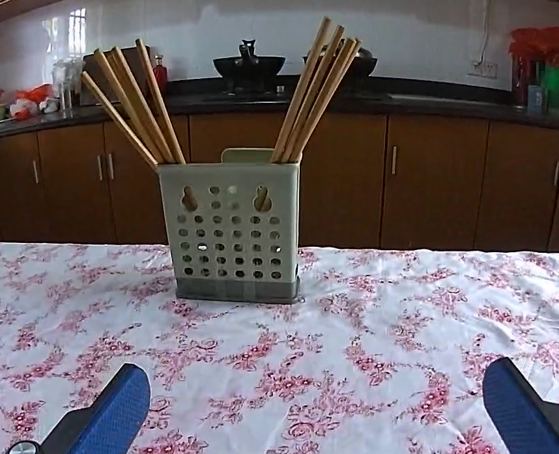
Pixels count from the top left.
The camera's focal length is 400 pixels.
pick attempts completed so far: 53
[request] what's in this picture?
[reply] A perforated holder with chopsticks in it stands on a table with a floral cloth, with a kitchen counter and wooden cabinets behind and two blue gripper fingers at the bottom edges.
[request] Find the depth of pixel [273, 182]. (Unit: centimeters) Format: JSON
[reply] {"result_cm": 35.9}
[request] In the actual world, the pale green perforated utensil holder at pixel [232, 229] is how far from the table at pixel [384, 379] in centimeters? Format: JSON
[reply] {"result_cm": 19.5}
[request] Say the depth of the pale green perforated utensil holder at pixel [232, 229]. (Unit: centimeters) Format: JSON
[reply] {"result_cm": 38.4}
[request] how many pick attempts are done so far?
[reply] 53 pick attempts
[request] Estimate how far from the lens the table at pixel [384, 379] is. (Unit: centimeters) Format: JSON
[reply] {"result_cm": 29.1}
